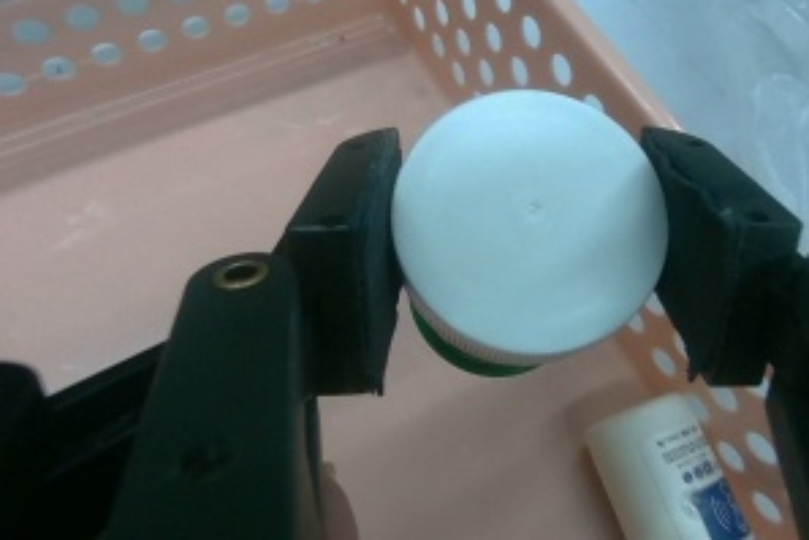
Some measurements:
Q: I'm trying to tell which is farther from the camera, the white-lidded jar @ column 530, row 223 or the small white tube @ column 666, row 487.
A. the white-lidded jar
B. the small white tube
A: B
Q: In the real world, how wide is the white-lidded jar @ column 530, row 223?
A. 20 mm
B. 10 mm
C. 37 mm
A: C
